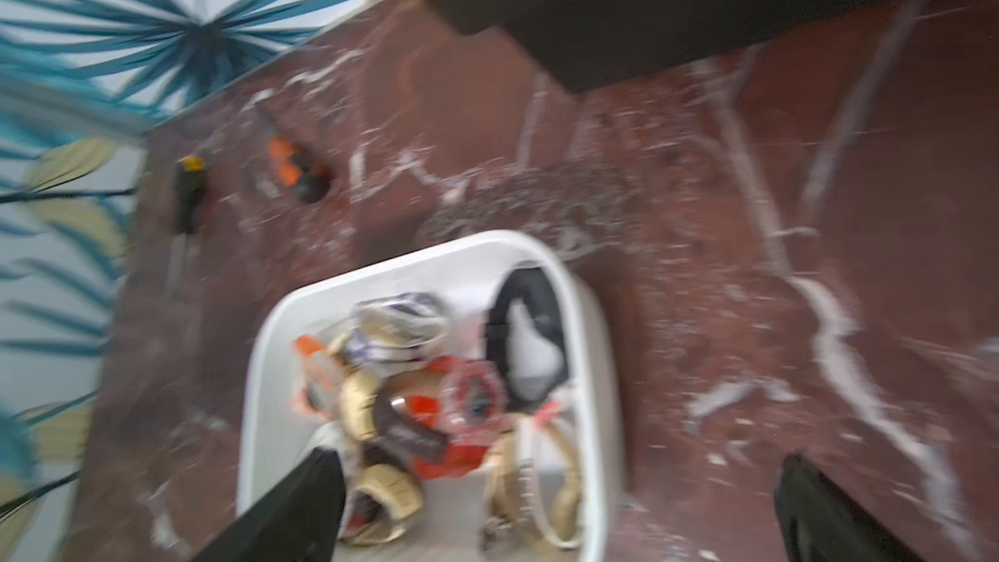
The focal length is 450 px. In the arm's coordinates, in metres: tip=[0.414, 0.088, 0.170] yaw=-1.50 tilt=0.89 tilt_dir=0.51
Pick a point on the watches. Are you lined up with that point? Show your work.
Watches: at (450, 402)
Spot straight below the gripper: (695, 419)
Offset right in the image: about -0.115 m
Offset up in the image: about 0.006 m
Image right, in the arm's axes = (cos(yaw), sin(yaw)) = (cos(-1.50), sin(-1.50)) = (0.071, -0.997)
Image up, in the arm's axes = (-sin(yaw), cos(yaw)) = (0.997, 0.071)
Move = offset right * image right + offset up * image up = -0.115 * (0.071, -0.997) + 0.006 * (0.997, 0.071) = (-0.002, 0.115) m
Target = tip + move = (0.414, 0.088) + (-0.002, 0.115) = (0.412, 0.203) m
Length of the move = sqrt((-0.002)^2 + 0.115^2) = 0.115 m
Lined up (within 0.02 m)? 0.115 >= 0.02, so no
